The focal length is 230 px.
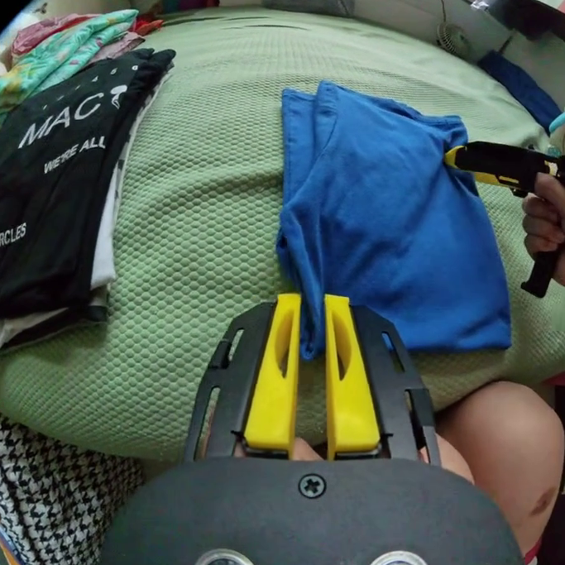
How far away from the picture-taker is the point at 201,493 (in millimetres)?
41

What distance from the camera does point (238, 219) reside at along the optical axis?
208 millimetres

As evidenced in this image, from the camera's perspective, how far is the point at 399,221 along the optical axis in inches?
8.40

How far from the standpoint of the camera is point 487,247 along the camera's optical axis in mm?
207

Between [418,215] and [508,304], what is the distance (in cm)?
15.3

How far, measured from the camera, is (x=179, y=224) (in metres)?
0.20

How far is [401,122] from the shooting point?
0.25 metres

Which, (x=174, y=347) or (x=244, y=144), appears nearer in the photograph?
(x=174, y=347)

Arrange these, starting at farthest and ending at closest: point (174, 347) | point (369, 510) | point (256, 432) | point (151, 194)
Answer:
point (151, 194)
point (174, 347)
point (256, 432)
point (369, 510)

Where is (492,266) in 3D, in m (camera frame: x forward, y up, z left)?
(0.200, 0.026, -0.241)

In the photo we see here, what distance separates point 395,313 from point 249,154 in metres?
0.22

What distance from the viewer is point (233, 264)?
7.73 inches

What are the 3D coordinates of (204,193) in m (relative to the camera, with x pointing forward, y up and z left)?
(0.209, 0.085, 0.075)

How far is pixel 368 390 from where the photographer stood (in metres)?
0.07

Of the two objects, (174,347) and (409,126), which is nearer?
(174,347)

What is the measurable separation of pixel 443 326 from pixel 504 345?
9.6 cm

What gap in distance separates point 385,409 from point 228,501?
0.06m

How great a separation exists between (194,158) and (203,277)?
5.15 inches

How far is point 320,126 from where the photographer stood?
0.750ft

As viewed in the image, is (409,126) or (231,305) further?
(409,126)

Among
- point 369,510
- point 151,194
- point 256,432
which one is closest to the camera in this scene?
point 369,510

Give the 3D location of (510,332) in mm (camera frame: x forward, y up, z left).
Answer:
(182, -51, -264)
